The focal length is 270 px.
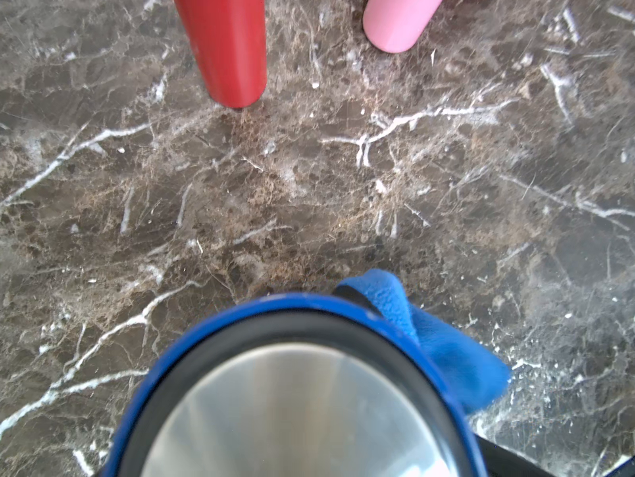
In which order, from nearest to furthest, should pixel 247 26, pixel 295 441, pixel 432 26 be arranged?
pixel 295 441
pixel 247 26
pixel 432 26

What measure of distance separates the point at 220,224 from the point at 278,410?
206 mm

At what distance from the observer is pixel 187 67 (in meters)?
0.263

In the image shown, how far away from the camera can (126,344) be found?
9.12 inches

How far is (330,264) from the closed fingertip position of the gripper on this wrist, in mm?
180

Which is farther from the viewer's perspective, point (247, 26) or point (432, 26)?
point (432, 26)

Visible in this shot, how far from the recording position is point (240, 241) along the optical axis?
0.258m

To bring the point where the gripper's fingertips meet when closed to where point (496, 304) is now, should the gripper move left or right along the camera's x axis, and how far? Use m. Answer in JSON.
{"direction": "right", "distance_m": 0.193}

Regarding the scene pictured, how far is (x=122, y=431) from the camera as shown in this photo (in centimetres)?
7.4

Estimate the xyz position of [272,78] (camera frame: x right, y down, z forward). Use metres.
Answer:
(-0.049, -0.158, 0.278)

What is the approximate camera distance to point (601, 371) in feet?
1.022

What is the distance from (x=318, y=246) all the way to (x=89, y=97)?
269mm

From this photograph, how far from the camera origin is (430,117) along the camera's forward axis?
0.304 m

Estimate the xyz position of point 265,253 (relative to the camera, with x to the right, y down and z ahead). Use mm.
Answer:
(-53, 14, 261)

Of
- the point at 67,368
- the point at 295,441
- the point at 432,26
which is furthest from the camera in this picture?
the point at 432,26

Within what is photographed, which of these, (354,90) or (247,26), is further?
(354,90)

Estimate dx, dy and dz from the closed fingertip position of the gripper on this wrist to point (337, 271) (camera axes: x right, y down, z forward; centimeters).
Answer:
(2.9, -1.9, 17.7)

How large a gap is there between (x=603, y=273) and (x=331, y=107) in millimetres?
336

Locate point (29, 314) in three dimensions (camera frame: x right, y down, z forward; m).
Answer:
(-0.267, 0.066, 0.219)

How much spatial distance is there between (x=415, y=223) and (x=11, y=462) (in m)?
0.428

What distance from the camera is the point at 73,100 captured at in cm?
24.0

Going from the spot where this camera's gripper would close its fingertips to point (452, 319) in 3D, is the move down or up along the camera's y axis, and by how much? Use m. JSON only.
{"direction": "down", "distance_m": 0.027}

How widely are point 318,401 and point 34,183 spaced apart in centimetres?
32.4

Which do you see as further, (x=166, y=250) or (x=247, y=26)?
(x=166, y=250)

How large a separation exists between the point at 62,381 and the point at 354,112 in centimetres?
37.4

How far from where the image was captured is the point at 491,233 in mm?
304

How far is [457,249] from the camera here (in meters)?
0.296
